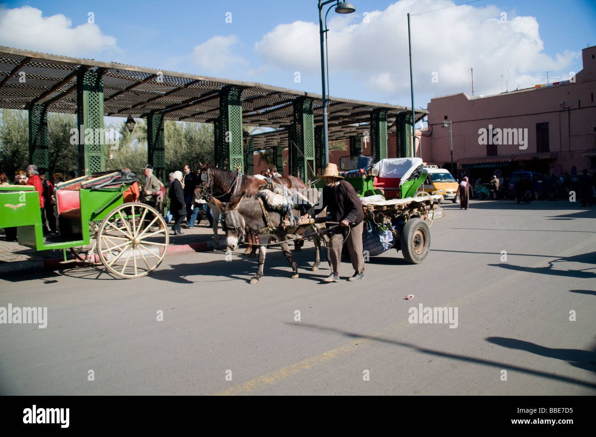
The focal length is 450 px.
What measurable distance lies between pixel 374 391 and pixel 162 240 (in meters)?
9.82

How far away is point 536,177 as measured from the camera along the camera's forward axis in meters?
29.2

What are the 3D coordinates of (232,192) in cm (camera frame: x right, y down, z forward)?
(-146, -58, 1003)

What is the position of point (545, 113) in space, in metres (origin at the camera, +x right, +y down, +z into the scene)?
(20.40, -8.70, 37.09)

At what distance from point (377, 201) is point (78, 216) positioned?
553cm

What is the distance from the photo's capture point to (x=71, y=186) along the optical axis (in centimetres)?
868

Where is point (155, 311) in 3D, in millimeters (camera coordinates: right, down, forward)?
(-1960, 1271, 6172)

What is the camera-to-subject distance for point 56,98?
50.7 feet

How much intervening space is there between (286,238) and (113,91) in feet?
35.0

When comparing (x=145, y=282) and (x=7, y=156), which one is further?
(x=7, y=156)

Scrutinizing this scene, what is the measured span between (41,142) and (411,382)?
55.7 ft

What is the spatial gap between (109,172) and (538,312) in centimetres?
793

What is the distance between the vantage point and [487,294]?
21.7ft

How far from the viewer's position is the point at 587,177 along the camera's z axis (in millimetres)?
22703

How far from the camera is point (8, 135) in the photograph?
67.5ft

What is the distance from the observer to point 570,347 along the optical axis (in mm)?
4520

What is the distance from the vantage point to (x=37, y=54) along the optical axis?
1093cm

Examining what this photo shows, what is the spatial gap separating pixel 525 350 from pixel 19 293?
7.38m

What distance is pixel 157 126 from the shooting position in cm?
1923
